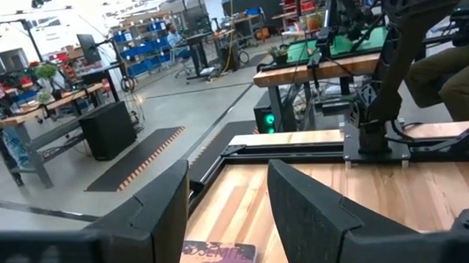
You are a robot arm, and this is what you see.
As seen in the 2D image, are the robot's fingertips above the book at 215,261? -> yes
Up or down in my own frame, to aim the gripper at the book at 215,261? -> down
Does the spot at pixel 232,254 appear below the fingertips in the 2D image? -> yes
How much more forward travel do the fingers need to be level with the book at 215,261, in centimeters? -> 27.7
